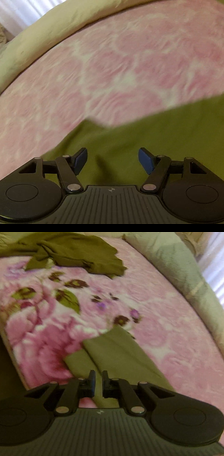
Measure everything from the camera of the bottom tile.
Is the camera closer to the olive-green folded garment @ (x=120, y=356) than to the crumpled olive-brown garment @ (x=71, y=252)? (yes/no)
Yes.
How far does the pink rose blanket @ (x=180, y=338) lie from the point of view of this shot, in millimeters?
379
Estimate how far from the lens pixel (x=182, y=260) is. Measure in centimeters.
55.6
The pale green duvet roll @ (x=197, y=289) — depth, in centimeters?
53.5
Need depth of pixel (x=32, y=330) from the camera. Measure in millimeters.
193
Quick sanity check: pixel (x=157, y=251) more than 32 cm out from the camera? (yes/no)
Yes.
